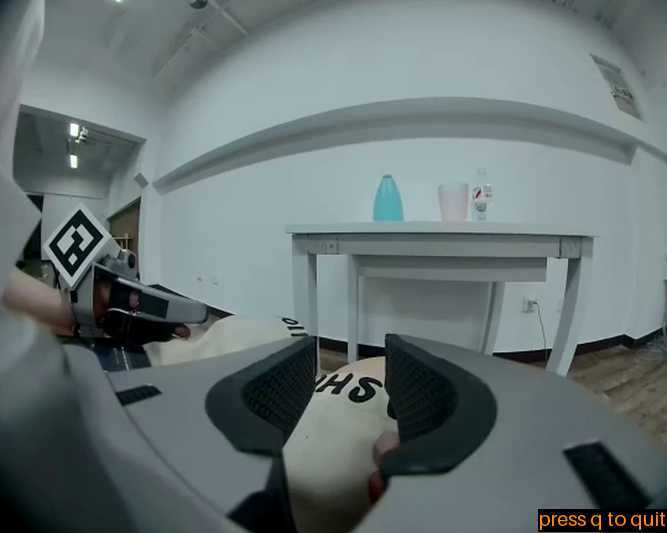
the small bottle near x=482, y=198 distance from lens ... 48.8 centimetres
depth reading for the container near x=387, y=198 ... 44.6 centimetres
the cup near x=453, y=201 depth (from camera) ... 37.1 centimetres
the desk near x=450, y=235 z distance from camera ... 35.9 centimetres
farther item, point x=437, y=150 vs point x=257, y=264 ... Point x=257, y=264
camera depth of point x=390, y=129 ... 91.2 centimetres
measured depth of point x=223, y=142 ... 125.7 centimetres
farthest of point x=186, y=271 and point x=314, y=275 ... Point x=186, y=271
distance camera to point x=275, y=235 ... 131.4 centimetres
